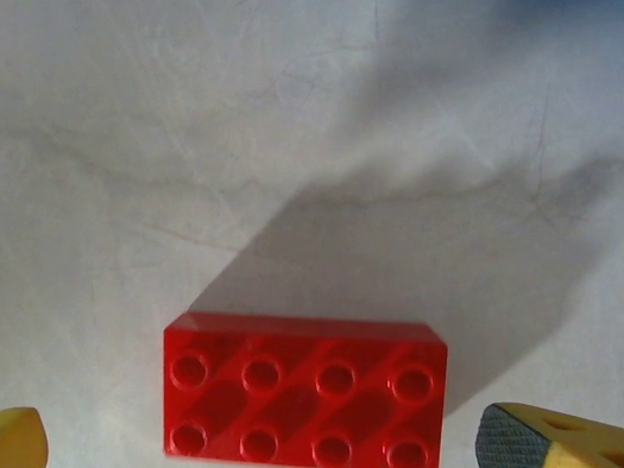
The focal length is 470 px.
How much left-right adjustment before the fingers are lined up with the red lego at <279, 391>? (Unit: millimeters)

Right 4 mm

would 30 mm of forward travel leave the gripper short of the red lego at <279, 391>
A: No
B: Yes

A

